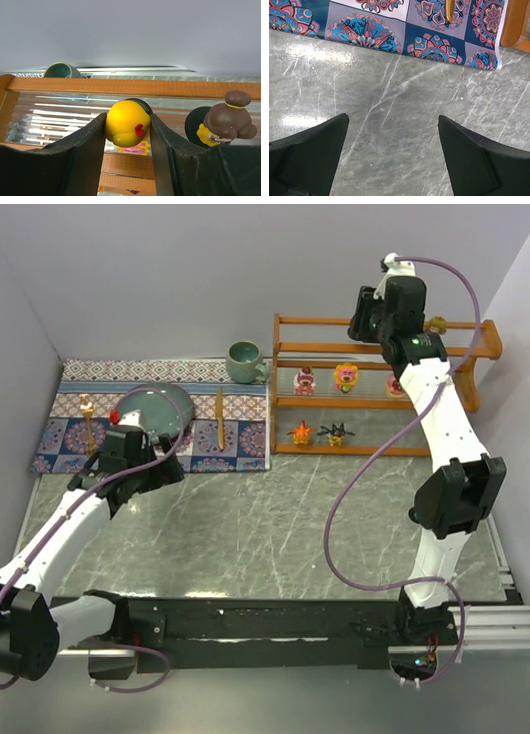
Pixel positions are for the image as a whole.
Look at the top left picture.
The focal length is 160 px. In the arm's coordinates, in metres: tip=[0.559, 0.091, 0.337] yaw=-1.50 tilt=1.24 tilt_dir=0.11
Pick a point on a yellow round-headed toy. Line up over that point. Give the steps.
Yellow round-headed toy: at (126, 123)
Where the gripper would land: (128, 117)
Offset right in the picture ≈ 0.003 m
Offset up in the picture ≈ -0.011 m
Picture right, in the arm's axes = (cos(yaw), sin(yaw)) = (cos(-1.50), sin(-1.50)) = (0.071, -0.997)
Picture up, in the arm's axes = (-sin(yaw), cos(yaw)) = (0.997, 0.071)
Move = offset right × picture right + offset up × picture up = 0.003 × (0.071, -0.997) + (-0.011) × (0.997, 0.071) = (-0.011, -0.004) m
Goal = tip + move = (0.559, 0.091) + (-0.011, -0.004) = (0.548, 0.087) m
Length of the move = √((-0.011)² + (-0.004)²) = 0.012 m
Lined up to begin with (within 0.02 m)? 0.012 < 0.02, so yes
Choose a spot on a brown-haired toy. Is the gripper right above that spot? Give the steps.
Brown-haired toy: at (226, 117)
Where the gripper would land: (128, 117)
Offset right in the picture ≈ 0.077 m
Offset up in the picture ≈ -0.008 m
Picture right, in the arm's axes = (cos(yaw), sin(yaw)) = (cos(-1.50), sin(-1.50)) = (0.071, -0.997)
Picture up, in the arm's axes = (-sin(yaw), cos(yaw)) = (0.997, 0.071)
Move = offset right × picture right + offset up × picture up = 0.077 × (0.071, -0.997) + (-0.008) × (0.997, 0.071) = (-0.003, -0.077) m
Goal = tip + move = (0.559, 0.091) + (-0.003, -0.077) = (0.556, 0.014) m
Length of the move = √((-0.003)² + (-0.077)²) = 0.077 m
Lined up (within 0.02 m)? 0.077 ≥ 0.02, so no
